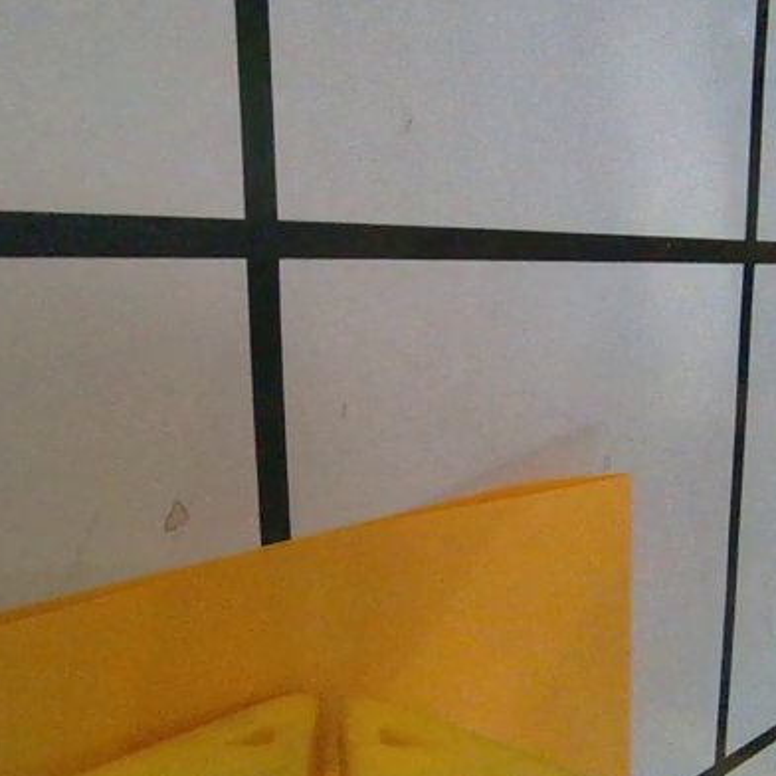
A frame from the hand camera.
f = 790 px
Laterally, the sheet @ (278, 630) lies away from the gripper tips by 0.5 cm to the left.
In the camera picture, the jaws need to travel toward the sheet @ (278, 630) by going up.
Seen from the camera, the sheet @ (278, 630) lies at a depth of 8.8 cm.
